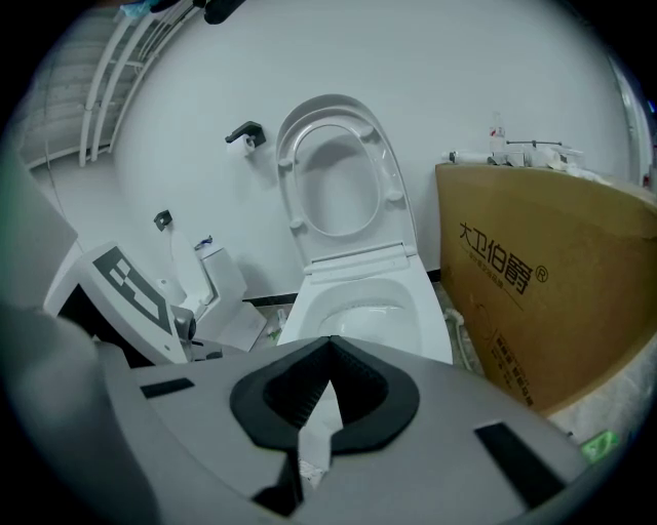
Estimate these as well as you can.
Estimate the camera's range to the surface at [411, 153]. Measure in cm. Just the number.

56.2

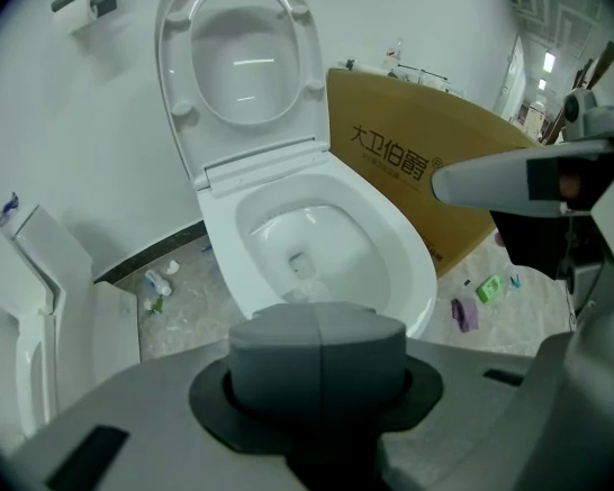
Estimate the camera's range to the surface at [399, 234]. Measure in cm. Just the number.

28.2

